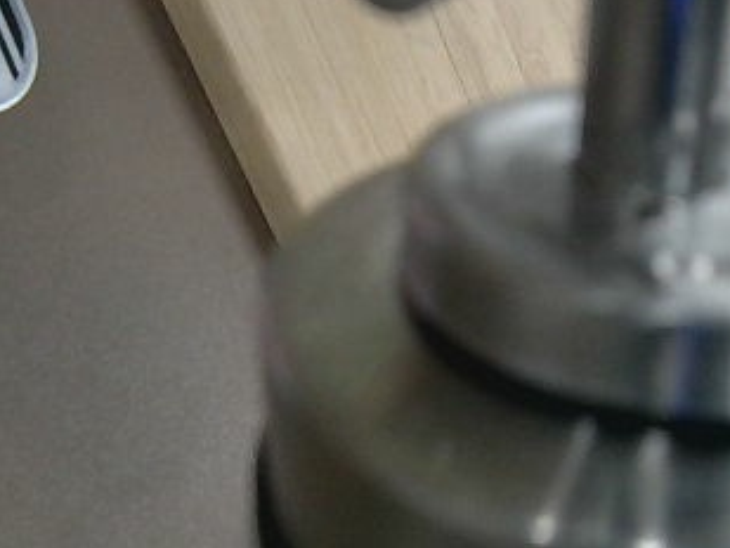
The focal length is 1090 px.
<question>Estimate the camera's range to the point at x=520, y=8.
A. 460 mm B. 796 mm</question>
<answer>A</answer>
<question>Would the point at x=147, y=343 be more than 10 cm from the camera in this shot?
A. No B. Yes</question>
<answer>B</answer>
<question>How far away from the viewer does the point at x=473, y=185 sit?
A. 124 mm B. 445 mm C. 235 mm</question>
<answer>C</answer>
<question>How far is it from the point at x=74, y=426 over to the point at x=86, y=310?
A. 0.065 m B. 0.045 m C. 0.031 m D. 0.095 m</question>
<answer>C</answer>
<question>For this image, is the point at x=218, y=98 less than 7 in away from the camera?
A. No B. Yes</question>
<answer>A</answer>
